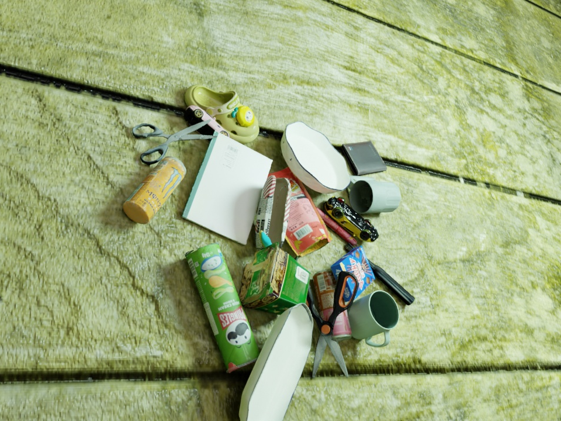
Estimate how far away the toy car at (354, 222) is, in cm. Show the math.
Edges: (327, 199), (376, 239)
Actual size ≈ 15.2 cm
Size in pixels = √((376 - 327)² + (239 - 199)²) = 63 px
Focal length ≈ 540 px
Distance = focal length × actual size / size in pixels = 540 × 15.2 / 63 = 130.3 cm
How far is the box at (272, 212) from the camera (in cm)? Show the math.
Edges: (271, 174), (261, 248)
Actual size ≈ 15.8 cm
Size in pixels = √((271 - 261)² + (248 - 174)²) = 75 px
Distance = focal length × actual size / size in pixels = 540 × 15.8 / 75 = 113.8 cm
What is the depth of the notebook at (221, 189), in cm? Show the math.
Edges: (246, 146), (212, 231)
Actual size ≈ 19.4 cm
Size in pixels = √((246 - 212)² + (231 - 146)²) = 92 px
Distance = focal length × actual size / size in pixels = 540 × 19.4 / 92 = 113.9 cm
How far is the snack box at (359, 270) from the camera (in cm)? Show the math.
Edges: (343, 256), (366, 288)
Actual size ≈ 8.9 cm
Size in pixels = √((366 - 343)² + (288 - 256)²) = 39 px
Distance = focal length × actual size / size in pixels = 540 × 8.9 / 39 = 123.2 cm
